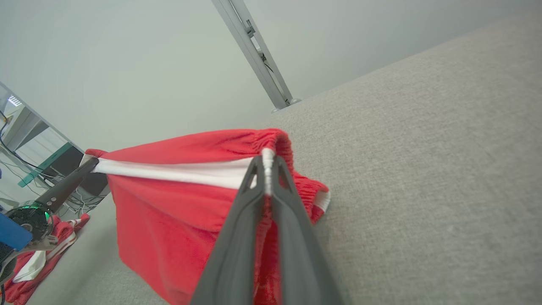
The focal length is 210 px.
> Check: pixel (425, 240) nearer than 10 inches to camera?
Yes
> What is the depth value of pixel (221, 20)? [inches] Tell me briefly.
Approximately 22 inches.
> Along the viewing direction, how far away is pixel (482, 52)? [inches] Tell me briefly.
It's 8 inches away.
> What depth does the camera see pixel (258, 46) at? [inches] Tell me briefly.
Maybe 23 inches.
